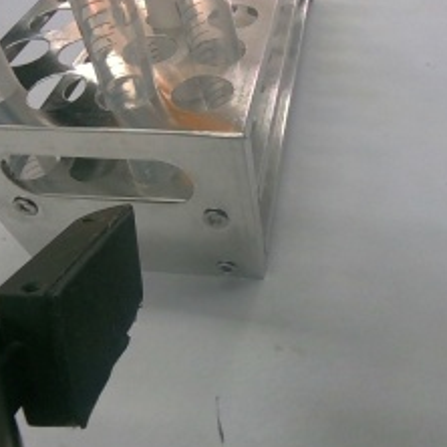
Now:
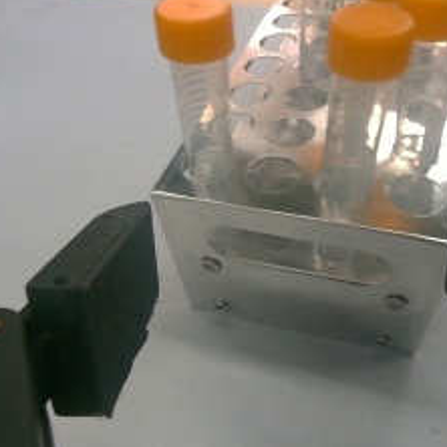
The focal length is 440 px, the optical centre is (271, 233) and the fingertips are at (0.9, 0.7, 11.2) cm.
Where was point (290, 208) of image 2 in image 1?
[71, 121]
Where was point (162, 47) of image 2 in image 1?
out of view
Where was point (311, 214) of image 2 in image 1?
[91, 124]
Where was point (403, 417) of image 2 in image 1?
[248, 339]
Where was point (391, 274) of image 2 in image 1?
[194, 184]
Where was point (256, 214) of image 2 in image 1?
[33, 133]
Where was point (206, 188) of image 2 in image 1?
out of view
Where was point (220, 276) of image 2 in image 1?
[40, 218]
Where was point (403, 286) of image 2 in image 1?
[212, 196]
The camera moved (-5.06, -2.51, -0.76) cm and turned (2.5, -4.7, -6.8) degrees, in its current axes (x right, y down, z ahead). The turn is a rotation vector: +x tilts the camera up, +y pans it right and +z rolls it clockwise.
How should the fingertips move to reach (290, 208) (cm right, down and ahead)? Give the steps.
In image 1: (71, 121)
Lens distortion: small
Without the rotation = (71, 121) rotated by (-2.5, 4.7, 6.8) degrees = (128, 125)
Parallax in x = 128 - 290 = -162 px
Pixels from centre = 128 - 271 = -143 px
Depth = (focal length · move right - pixels from centre · move ahead) / parallax = (440 · (-5.06) - (-143) · (-0.76)) / (-162) = (-2226.4 - 108.68) / (-162) = -2335.08 / (-162) = 14.4 cm
Right of the camera = (x - centre x) · depth / focal length = (290 - 271) · 14.4 / 440 = 0.6 cm
Down from the camera = (y - centre y) · depth / focal length = (208 - 233) · 14.4 / 440 = -0.8 cm
From the fingertips = (right, down, depth) - fingertips = (0.6, -0.8, 14.4) - (0.9, 0.7, 11.2) = (-0.3, -1.5, 3.2) cm
Between the fingers? no
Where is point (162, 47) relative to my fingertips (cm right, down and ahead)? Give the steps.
In image 1: out of view, so can't triangulate
Depth by eye ≈ 12.0 cm
Right of the camera = (x - centre x) · depth / focal length = (162 - 271) · 12.0 / 440 = -3.0 cm
Down from the camera = (y - centre y) · depth / focal length = (47 - 233) · 12.0 / 440 = -5.1 cm
From the fingertips = (right, down, depth) - fingertips = (-3.0, -5.1, 12.0) - (0.9, 0.7, 11.2) = (-3.9, -5.8, 0.8) cm
Between the fingers? no
